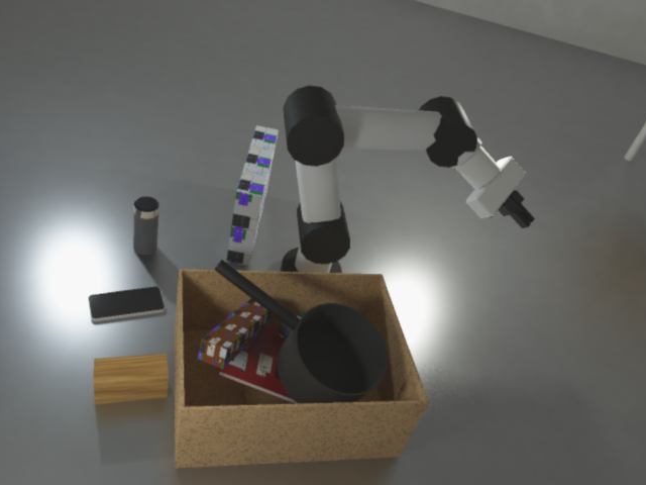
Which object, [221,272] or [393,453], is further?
[393,453]

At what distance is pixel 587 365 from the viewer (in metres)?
1.395

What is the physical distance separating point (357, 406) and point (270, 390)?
17.9 centimetres

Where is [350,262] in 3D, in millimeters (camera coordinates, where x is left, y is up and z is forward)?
(-67, -48, 1490)

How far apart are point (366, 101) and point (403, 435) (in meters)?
1.389

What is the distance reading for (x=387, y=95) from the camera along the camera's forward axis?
224.0 centimetres

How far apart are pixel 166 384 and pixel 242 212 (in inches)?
16.06

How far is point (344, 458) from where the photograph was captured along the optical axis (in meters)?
1.077

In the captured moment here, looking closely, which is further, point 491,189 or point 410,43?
point 410,43

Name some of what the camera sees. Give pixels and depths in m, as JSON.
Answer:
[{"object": "can", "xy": [145, 225], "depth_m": 1.296}, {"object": "box", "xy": [234, 333], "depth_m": 1.005}, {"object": "pot", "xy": [322, 348], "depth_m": 1.119}, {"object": "block", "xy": [130, 378], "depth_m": 1.038}]

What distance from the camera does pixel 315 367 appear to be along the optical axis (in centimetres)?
109.0

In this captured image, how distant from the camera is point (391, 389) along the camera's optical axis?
1.145m

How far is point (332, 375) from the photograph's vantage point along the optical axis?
1.094 metres

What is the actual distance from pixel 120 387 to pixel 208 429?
20.4 centimetres

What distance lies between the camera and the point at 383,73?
238.3 cm

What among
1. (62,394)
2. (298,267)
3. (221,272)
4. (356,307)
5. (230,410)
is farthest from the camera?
(298,267)

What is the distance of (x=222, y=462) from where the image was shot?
1.013 m

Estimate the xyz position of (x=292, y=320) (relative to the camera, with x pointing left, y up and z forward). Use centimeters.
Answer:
(5.2, -13.1, 101.6)
